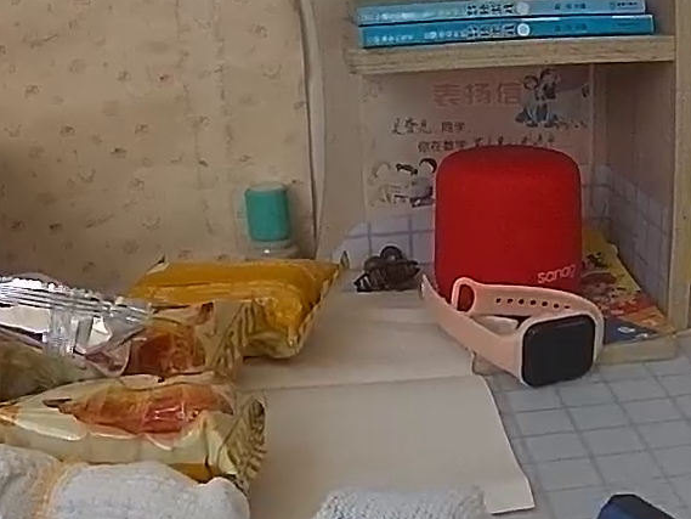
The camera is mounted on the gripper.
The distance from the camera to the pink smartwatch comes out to four hundred three millimetres.
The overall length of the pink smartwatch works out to seventy-eight millimetres.
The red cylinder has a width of seventy-five millimetres.
